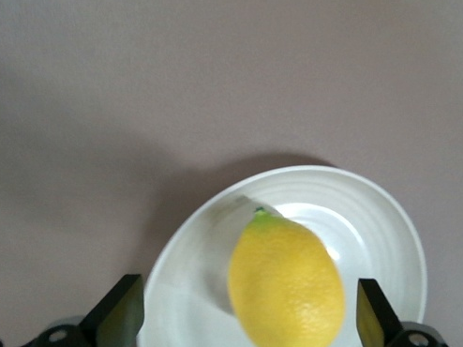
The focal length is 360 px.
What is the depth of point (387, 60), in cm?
26.4
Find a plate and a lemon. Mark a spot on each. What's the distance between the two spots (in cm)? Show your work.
Plate: pixel (192, 337), depth ≈ 22.6 cm
Lemon: pixel (284, 282), depth ≈ 17.7 cm
Gap in the image plane ≈ 7.6 cm
Depth gap = 22.6 - 17.7 = 4.9 cm
Distance = √(gap in the image plane² + depth gap²) = √(7.6² + 4.9²) = 9.0 cm
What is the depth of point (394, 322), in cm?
11.7
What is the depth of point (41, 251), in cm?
20.6
